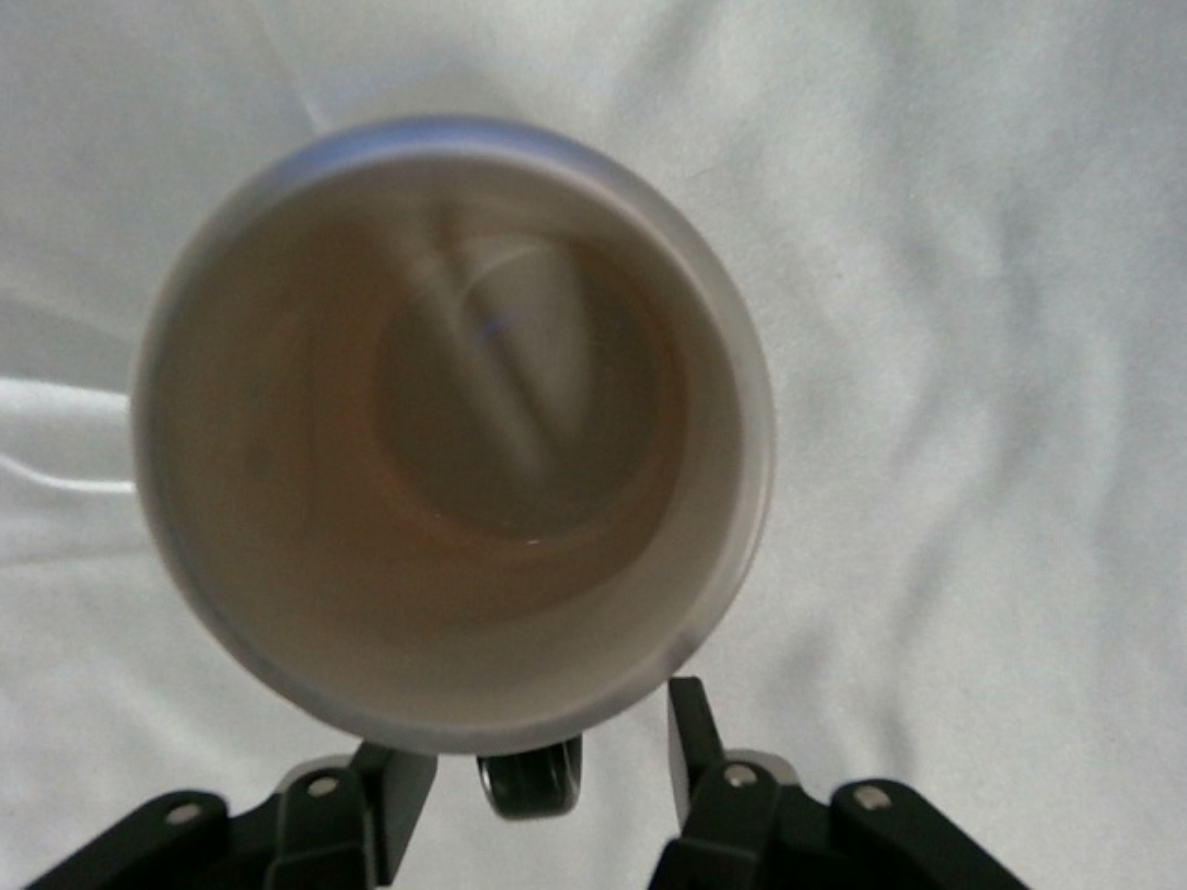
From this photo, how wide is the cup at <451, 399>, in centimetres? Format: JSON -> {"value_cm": 10.3}
